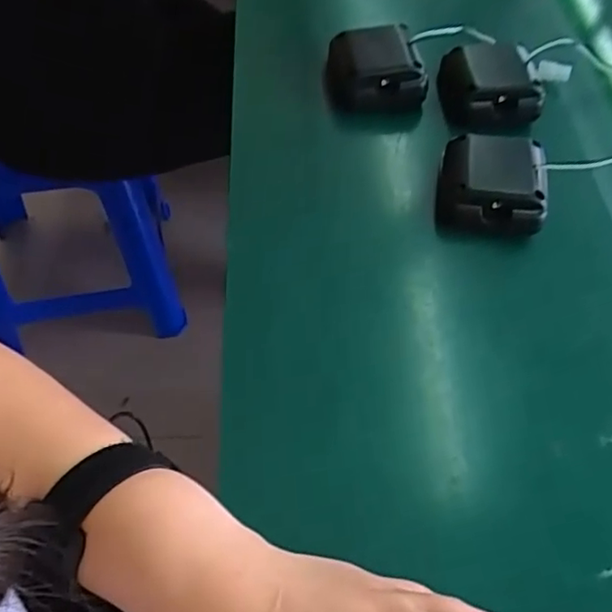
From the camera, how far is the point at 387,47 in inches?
17.92

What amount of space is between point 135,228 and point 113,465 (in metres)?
0.710

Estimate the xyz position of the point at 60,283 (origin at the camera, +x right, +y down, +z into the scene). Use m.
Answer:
(-0.547, -0.050, 1.357)

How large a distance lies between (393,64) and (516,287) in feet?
0.614

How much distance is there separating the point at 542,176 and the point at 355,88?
15.0cm

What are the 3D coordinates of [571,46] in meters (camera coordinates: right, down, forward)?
(0.206, -0.201, 0.473)

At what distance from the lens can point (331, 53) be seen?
0.473 m

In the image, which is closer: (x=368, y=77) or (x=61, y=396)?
(x=61, y=396)

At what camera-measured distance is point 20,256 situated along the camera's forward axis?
4.309ft

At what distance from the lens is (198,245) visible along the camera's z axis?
4.197 ft

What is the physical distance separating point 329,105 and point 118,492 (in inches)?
12.79

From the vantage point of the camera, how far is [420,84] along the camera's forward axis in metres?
0.454

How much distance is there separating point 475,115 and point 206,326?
0.791 m

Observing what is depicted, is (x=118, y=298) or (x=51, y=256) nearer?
(x=118, y=298)

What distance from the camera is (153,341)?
1164mm

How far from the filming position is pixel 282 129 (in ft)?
1.587

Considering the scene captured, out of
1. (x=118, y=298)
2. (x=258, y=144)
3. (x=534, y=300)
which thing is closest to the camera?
(x=534, y=300)

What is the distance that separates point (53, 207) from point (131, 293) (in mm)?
353

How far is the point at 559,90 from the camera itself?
0.518 metres

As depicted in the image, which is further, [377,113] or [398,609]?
[377,113]

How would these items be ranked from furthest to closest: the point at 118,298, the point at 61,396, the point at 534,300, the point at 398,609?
the point at 118,298 > the point at 534,300 > the point at 61,396 > the point at 398,609

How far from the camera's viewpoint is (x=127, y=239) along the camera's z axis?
0.957 meters

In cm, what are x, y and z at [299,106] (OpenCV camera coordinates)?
(-0.5, -15.4, 47.0)
